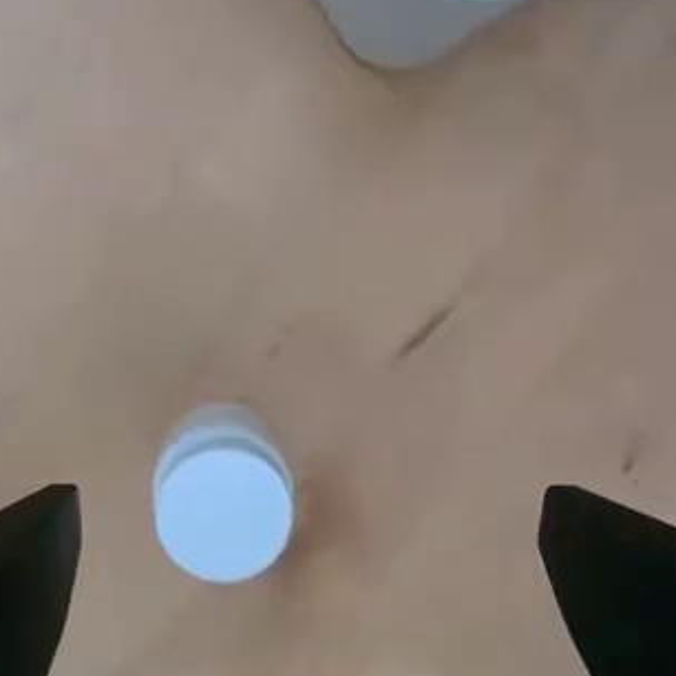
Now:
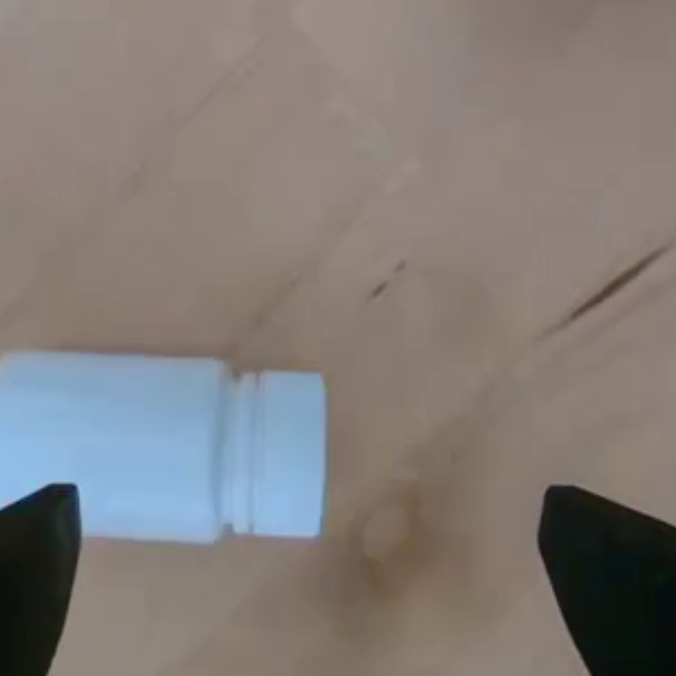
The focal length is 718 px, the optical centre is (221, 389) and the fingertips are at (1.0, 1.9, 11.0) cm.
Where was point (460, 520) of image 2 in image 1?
[350, 504]
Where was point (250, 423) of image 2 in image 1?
[197, 452]
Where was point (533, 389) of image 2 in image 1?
[385, 403]
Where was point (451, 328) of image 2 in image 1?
[326, 366]
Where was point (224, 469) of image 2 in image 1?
[184, 486]
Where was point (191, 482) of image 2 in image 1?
[163, 498]
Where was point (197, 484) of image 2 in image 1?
[167, 499]
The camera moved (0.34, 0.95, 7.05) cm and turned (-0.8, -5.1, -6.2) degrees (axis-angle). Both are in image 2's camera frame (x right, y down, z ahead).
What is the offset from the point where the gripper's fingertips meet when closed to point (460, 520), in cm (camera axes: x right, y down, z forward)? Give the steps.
Same point in image 1: (350, 504)
Lens distortion: small
Without the rotation = (350, 504) rotated by (0.8, 5.1, 6.2) degrees = (404, 513)
Disparity in x = 404 − 460 = -56 px
Pixels from centre = 404 − 221 = 183 px
Depth = (focal length × move right − pixels from centre × move ahead) / disparity = (718 × 0.34 − 183 × 7.05) / (-56) = (244.12 − 1290.15) / (-56) = -1046.03 / (-56) = 18.7 cm
Right of the camera = (x − centre x) × depth / focal length = (460 − 221) × 18.7 / 718 = 6.2 cm
Down from the camera = (y − centre y) × depth / focal length = (520 − 389) × 18.7 / 718 = 3.4 cm
From the fingertips = (right, down, depth) − fingertips = (6.2, 3.4, 18.7) − (1.0, 1.9, 11.0) = (5.2, 1.5, 7.7) cm
Between the fingers? no
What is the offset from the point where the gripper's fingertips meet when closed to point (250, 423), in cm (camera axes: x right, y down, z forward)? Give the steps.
Same point in image 1: (197, 452)
Lens distortion: small, but the point shifts too little to triangulate reliably
Estimated depth ≈ 14.8 cm
Right of the camera = (x − centre x) × depth / focal length = (250 − 221) × 14.8 / 718 = 0.6 cm
Down from the camera = (y − centre y) × depth / focal length = (423 − 389) × 14.8 / 718 = 0.7 cm
From the fingertips = (right, down, depth) − fingertips = (0.6, 0.7, 14.8) − (1.0, 1.9, 11.0) = (-0.4, -1.2, 3.8) cm
Between the fingers? no
